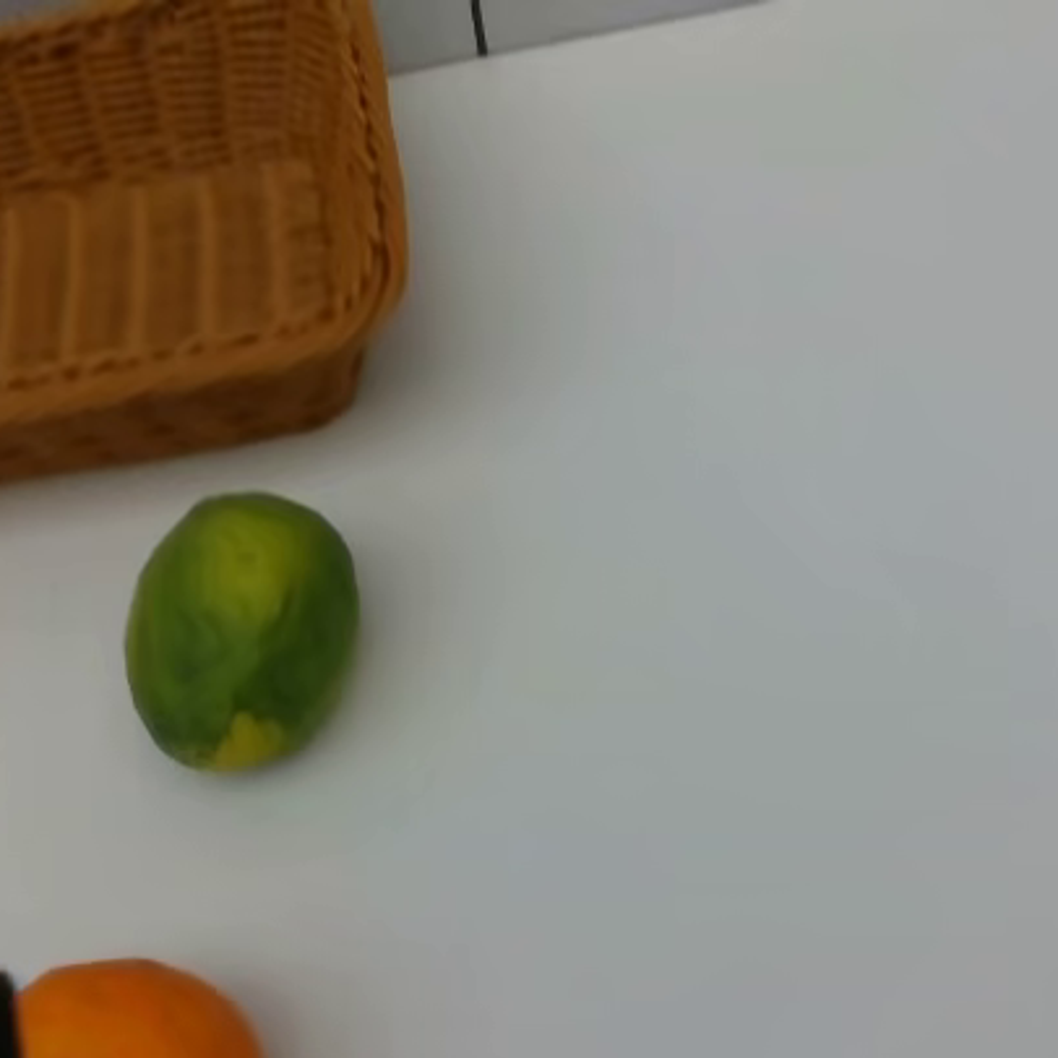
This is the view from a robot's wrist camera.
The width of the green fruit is 0.06 m.
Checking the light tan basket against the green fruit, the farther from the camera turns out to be the light tan basket.
